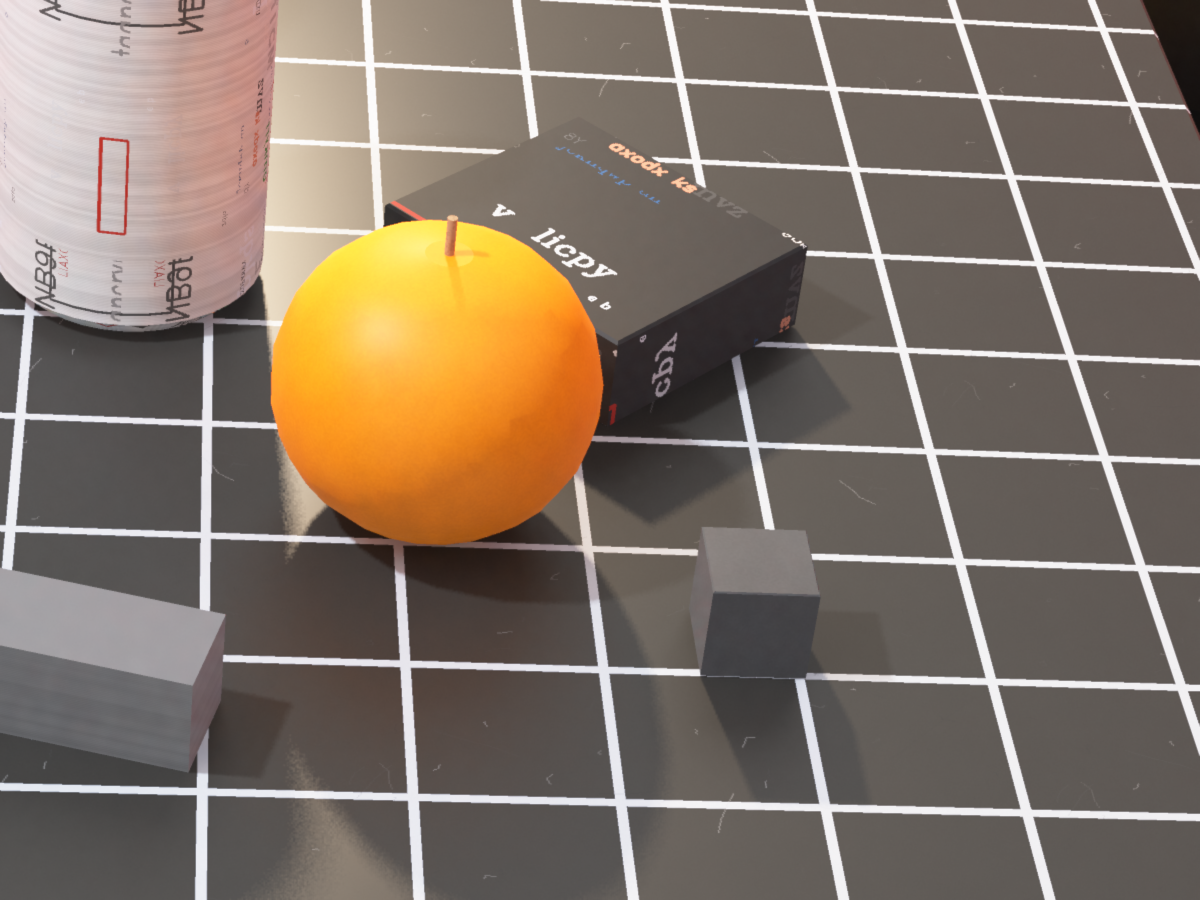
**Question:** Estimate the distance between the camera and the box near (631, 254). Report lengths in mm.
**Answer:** 954 mm

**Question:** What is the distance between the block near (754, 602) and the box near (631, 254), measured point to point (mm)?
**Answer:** 146 mm

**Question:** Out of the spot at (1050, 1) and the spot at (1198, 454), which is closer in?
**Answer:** the spot at (1198, 454)

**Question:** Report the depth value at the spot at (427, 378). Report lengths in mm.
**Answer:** 836 mm

